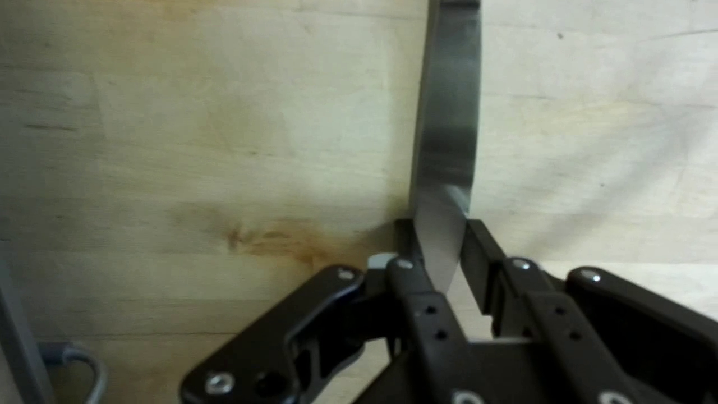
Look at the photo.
Query: Estimate the distance between the camera and pixel x=42, y=349. Measure in cm. A rough figure will do. Answer in JSON.
Result: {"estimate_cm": 18}
Query: Compute the depth of the gripped silvery knife at x=448, y=123 in camera coordinates. Measure in cm. A rough figure will do. Answer in JSON.
Result: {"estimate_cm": 15}
Query: Next, the distance between the gripped silvery knife at x=448, y=123 and pixel x=550, y=194. Measure in cm. A rough figure will do. Answer in JSON.
Result: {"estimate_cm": 6}
Query: What is the direct line distance between pixel x=592, y=190 and pixel x=114, y=182, in cm? A rough figure will do. Answer in JSON.
Result: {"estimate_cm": 19}
Query: Pixel x=114, y=182 is how far from the camera, in cm? A rough figure will do. Answer in JSON.
Result: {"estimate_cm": 15}
Query: Quick one: depth of pixel x=331, y=295, in cm? A rough figure will do. Answer in JSON.
Result: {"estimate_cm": 11}
Query: How much farther from the camera is pixel x=592, y=190 than pixel x=487, y=305, in cm? A rough figure will do. Answer in JSON.
Result: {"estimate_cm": 3}
